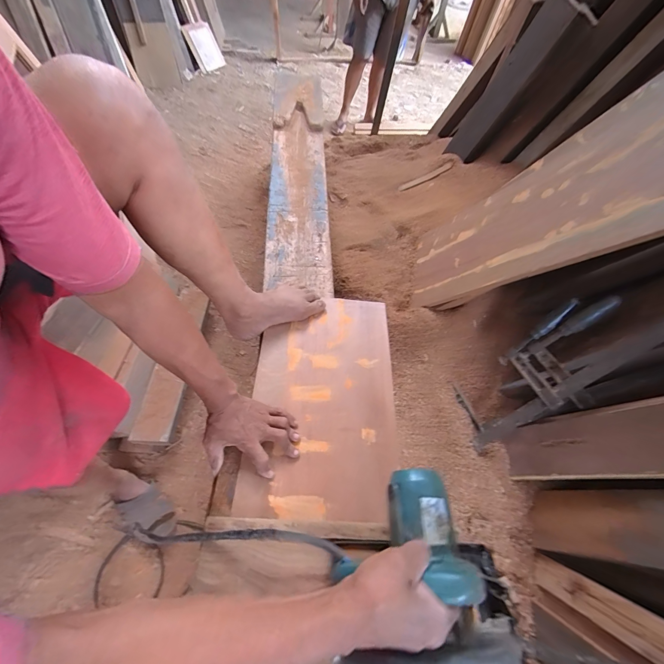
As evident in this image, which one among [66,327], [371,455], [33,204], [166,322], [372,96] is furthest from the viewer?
[372,96]

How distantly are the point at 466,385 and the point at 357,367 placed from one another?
421mm

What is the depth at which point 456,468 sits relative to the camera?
0.810m

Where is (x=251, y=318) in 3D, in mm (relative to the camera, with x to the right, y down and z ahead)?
(-164, -27, 630)

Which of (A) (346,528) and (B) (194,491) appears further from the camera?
(B) (194,491)

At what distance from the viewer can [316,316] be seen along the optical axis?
716 mm

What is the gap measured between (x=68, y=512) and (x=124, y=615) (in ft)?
3.470

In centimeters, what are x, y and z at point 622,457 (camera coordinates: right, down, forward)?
(55.9, 24.2, 59.8)

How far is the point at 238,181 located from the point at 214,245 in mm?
1642

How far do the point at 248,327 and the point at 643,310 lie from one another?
30.23 inches

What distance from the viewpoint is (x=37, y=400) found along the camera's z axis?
475mm

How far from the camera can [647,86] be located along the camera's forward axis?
2.138 feet

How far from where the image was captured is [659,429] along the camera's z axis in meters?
0.552

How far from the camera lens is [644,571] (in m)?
0.602

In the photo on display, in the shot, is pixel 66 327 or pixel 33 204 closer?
pixel 33 204

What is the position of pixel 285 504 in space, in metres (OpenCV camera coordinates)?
(-0.075, 0.279, 0.503)

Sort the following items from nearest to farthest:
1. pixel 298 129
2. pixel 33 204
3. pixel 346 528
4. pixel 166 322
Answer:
pixel 33 204, pixel 166 322, pixel 346 528, pixel 298 129

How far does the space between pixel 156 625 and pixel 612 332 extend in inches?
33.06

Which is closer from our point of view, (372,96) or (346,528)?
(346,528)

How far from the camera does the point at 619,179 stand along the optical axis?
2.049ft

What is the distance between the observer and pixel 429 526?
15.66 inches

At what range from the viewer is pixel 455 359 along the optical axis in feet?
2.948

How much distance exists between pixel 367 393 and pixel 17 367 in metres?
0.544
